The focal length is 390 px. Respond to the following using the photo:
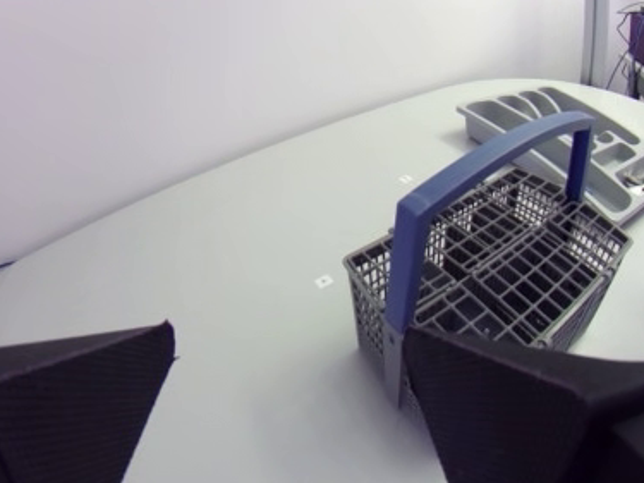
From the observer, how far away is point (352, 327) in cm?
39.4

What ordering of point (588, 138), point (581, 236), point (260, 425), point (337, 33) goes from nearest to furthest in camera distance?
point (588, 138) < point (581, 236) < point (260, 425) < point (337, 33)

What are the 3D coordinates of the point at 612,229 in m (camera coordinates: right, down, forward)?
(0.246, -0.009, 0.263)

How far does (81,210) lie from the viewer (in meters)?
0.62

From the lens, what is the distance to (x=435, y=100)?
80.8 cm

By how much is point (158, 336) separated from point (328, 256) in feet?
1.30

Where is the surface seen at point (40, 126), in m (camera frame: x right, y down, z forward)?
(-0.465, -0.191, 0.503)

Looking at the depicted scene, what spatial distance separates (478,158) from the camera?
20.0cm

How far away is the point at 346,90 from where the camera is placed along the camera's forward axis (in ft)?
2.53

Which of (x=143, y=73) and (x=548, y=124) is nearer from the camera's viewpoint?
(x=548, y=124)

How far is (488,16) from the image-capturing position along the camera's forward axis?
0.84 meters

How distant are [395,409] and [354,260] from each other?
0.461 feet

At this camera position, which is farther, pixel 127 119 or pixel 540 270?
pixel 127 119

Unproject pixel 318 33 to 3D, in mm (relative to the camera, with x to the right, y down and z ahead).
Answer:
(-1, -398, 672)

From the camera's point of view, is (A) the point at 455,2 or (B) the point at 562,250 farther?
(A) the point at 455,2

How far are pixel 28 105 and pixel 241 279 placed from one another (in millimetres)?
462

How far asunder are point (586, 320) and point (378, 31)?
0.68 m

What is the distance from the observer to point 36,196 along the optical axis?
0.56 metres

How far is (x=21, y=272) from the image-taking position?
548mm

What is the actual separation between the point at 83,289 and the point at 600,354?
66.0 centimetres

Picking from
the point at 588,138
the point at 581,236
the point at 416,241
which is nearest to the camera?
the point at 416,241

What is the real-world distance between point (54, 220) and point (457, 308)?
2.251 ft

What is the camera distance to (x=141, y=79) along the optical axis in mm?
561
